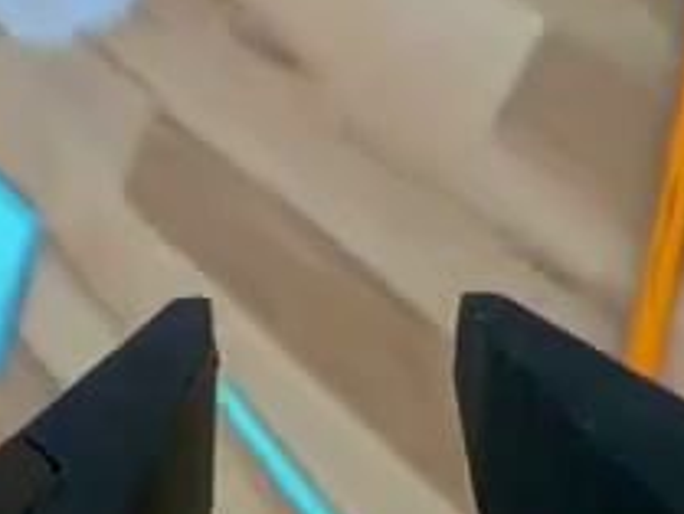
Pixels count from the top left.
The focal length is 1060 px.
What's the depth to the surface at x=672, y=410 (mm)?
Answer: Maybe 80 millimetres.
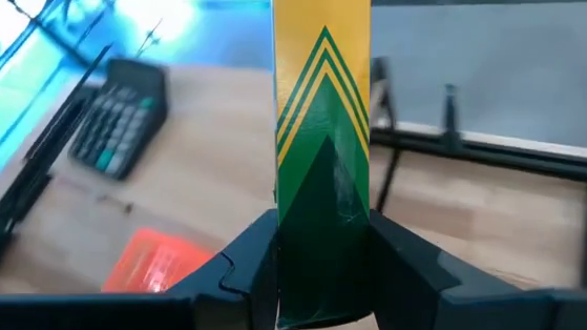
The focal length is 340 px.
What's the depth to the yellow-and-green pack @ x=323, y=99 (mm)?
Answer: Maybe 85 millimetres.
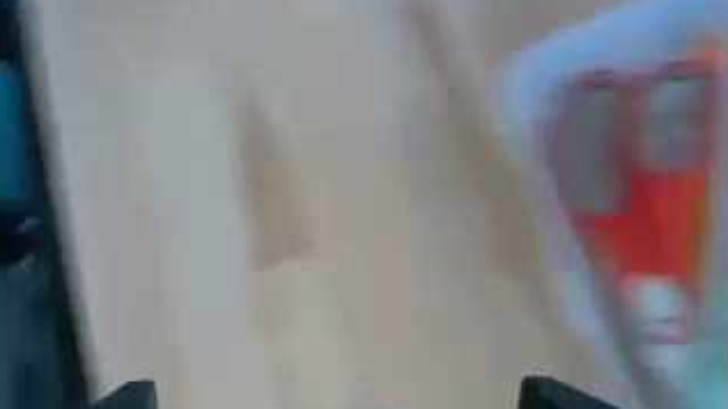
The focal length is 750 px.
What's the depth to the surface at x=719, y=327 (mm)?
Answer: Maybe 299 millimetres.
